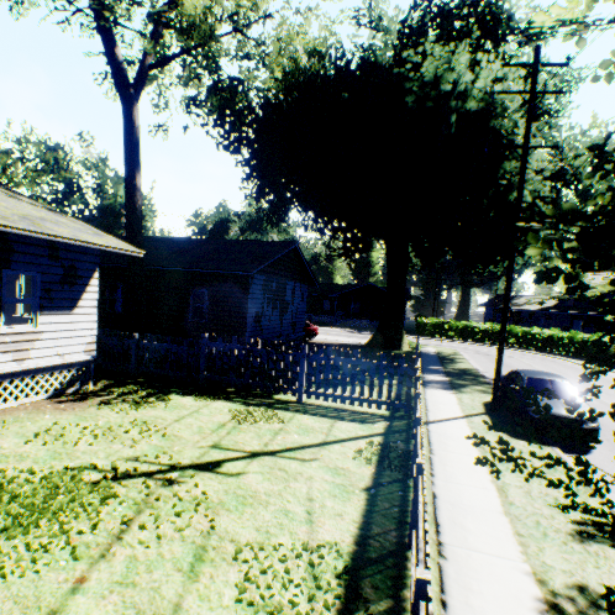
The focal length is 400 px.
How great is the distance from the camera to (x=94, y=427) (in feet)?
29.5

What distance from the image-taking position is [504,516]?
21.2ft

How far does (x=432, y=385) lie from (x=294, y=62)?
58.3 ft

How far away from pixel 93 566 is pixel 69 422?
5.58 meters

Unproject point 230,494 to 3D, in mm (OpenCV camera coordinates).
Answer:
(-1334, 3249, 6592)

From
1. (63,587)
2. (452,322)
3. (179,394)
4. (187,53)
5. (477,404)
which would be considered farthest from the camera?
(452,322)

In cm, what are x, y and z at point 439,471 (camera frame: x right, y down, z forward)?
(275, 345, 814)

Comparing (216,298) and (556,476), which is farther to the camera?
(216,298)

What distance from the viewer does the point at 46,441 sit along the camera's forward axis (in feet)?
26.4

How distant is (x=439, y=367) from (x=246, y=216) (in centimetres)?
6314

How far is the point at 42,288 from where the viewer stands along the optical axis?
10.8 metres

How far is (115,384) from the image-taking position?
13.0m

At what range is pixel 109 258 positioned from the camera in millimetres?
19933

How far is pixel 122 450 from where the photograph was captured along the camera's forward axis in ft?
26.4

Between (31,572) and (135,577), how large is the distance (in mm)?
1208

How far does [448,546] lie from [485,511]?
1493 millimetres

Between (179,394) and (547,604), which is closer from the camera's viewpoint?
(547,604)

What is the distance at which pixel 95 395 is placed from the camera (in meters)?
11.9

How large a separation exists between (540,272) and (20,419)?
11189 millimetres

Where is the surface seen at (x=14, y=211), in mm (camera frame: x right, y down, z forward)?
(-7606, -2446, 10245)

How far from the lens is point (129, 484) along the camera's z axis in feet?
21.7

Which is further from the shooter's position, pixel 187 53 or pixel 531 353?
pixel 531 353

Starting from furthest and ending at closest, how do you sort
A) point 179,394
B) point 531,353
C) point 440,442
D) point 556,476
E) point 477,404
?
point 531,353
point 477,404
point 179,394
point 440,442
point 556,476
